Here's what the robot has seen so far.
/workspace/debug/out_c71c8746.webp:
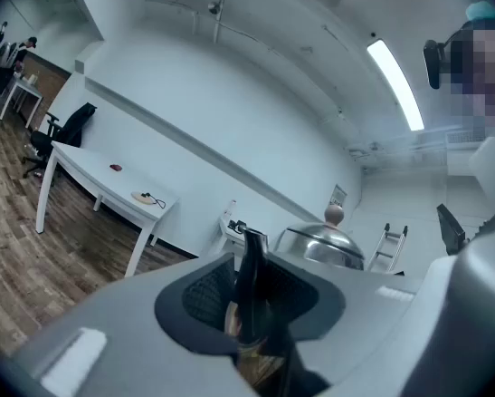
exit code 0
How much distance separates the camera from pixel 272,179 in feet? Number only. 6.1
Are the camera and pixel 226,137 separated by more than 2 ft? yes
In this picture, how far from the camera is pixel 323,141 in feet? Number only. 6.9
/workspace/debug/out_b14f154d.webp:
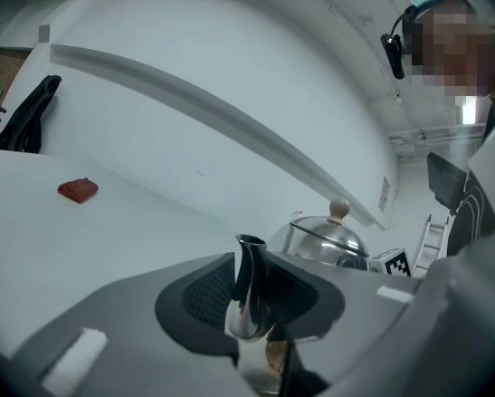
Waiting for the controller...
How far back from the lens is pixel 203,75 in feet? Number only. 2.2
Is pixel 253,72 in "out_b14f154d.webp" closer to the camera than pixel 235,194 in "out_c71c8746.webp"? yes
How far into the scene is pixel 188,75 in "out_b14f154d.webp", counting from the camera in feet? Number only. 2.1
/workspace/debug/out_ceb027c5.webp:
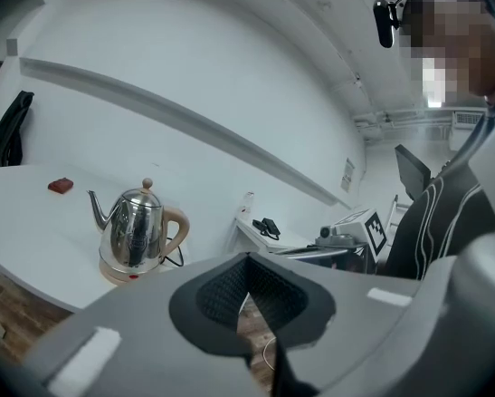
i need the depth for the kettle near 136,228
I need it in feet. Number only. 0.7
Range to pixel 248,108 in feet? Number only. 3.5
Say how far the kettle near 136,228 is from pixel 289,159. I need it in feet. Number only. 4.6
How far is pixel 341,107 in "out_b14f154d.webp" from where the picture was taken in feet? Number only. 3.7
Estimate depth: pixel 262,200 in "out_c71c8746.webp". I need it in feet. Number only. 6.5
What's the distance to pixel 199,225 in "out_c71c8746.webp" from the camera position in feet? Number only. 5.9
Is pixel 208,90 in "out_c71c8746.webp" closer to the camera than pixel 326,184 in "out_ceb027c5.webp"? yes
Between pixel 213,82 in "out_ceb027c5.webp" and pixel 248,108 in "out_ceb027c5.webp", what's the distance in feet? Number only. 1.2
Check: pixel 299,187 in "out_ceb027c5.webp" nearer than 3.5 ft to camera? no
